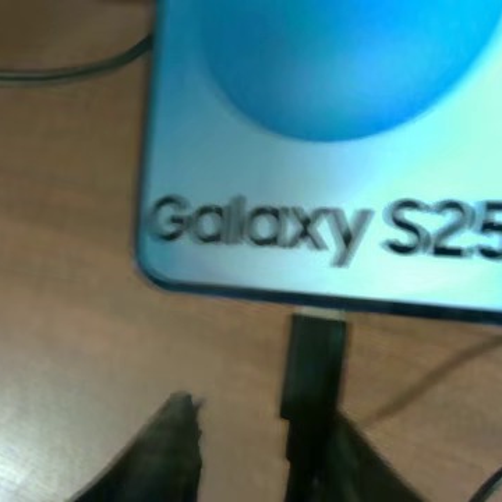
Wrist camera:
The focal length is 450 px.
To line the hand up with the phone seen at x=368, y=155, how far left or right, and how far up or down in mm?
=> 19 mm to the right and 54 mm up, then it's aligned.
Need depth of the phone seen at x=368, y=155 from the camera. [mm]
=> Around 74 mm.
